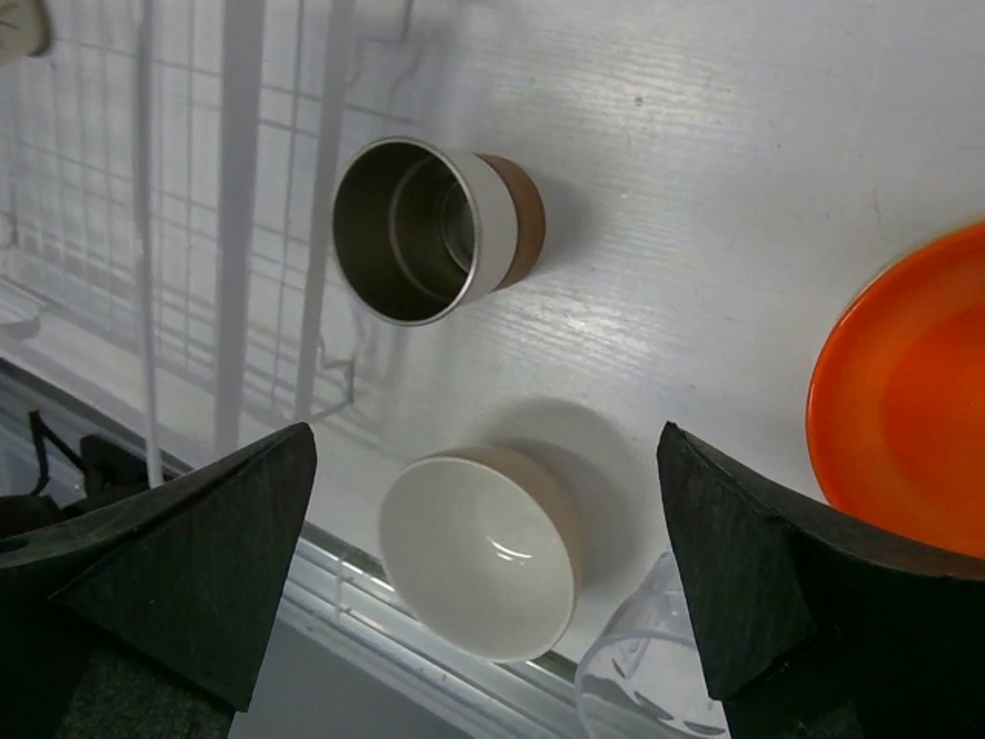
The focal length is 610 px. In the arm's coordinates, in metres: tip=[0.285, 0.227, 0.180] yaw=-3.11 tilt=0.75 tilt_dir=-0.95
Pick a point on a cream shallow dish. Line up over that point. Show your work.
Cream shallow dish: at (480, 530)
Where the gripper would land: (660, 320)
Offset right in the image ≈ -0.104 m
Offset up in the image ≈ -0.143 m
Image right, in the arm's axes = (cos(yaw), sin(yaw)) = (cos(-3.11), sin(-3.11)) = (-1.000, -0.032)
Image up, in the arm's axes = (-sin(yaw), cos(yaw)) = (0.032, -1.000)
Move = offset right * image right + offset up * image up = -0.104 * (-1.000, -0.032) + (-0.143) * (0.032, -1.000) = (0.099, 0.146) m
Target = tip + move = (0.285, 0.227) + (0.099, 0.146) = (0.384, 0.373) m
Distance to move = sqrt(0.099^2 + 0.146^2) = 0.176 m
Lined up before the move (within 0.02 m)? 0.176 >= 0.02, so no
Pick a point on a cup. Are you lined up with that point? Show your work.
Cup: at (436, 227)
Where the gripper would land: (660, 320)
Offset right in the image ≈ -0.122 m
Offset up in the image ≈ 0.043 m
Image right, in the arm's axes = (cos(yaw), sin(yaw)) = (cos(-3.11), sin(-3.11)) = (-1.000, -0.032)
Image up, in the arm's axes = (-sin(yaw), cos(yaw)) = (0.032, -1.000)
Move = offset right * image right + offset up * image up = -0.122 * (-1.000, -0.032) + 0.043 * (0.032, -1.000) = (0.123, -0.039) m
Target = tip + move = (0.285, 0.227) + (0.123, -0.039) = (0.408, 0.188) m
Distance to move = sqrt(0.123^2 + (-0.039)^2) = 0.129 m
Lined up (within 0.02 m)? 0.129 >= 0.02, so no
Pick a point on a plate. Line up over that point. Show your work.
Plate: at (898, 384)
Where the gripper would land: (660, 320)
Offset right in the image ≈ 0.102 m
Offset up in the image ≈ -0.015 m
Image right, in the arm's axes = (cos(yaw), sin(yaw)) = (cos(-3.11), sin(-3.11)) = (-1.000, -0.032)
Image up, in the arm's axes = (-sin(yaw), cos(yaw)) = (0.032, -1.000)
Move = offset right * image right + offset up * image up = 0.102 * (-1.000, -0.032) + (-0.015) * (0.032, -1.000) = (-0.102, 0.012) m
Target = tip + move = (0.285, 0.227) + (-0.102, 0.012) = (0.183, 0.239) m
Distance to move = sqrt((-0.102)^2 + 0.012^2) = 0.103 m
Lined up before the move (within 0.02 m)? 0.103 >= 0.02, so no
